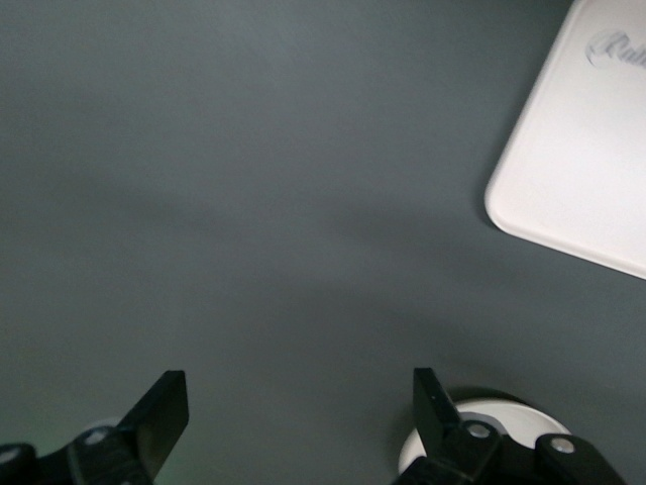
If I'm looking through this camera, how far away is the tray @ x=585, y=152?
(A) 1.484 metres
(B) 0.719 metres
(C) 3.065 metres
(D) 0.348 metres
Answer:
(D) 0.348 metres
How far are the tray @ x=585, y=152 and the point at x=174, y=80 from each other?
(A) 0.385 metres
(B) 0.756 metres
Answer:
(A) 0.385 metres
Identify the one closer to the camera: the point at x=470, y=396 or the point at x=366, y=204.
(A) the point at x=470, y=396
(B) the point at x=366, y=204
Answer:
(B) the point at x=366, y=204
